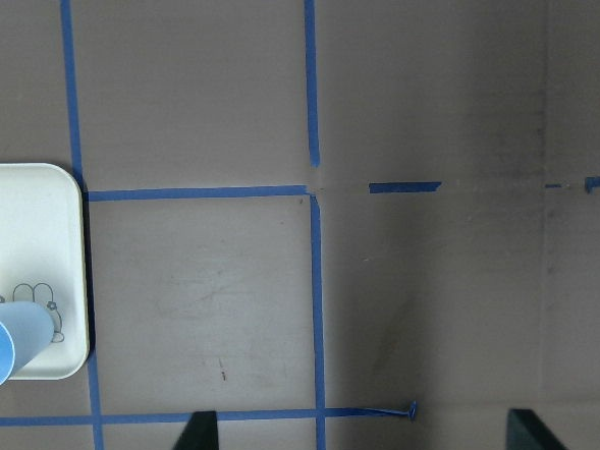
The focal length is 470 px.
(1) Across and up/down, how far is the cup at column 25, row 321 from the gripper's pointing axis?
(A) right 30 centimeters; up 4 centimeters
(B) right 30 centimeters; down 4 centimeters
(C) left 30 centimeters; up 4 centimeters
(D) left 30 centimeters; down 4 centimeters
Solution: D
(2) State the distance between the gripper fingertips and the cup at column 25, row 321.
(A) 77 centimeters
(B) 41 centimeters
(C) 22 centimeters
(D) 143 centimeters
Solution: B
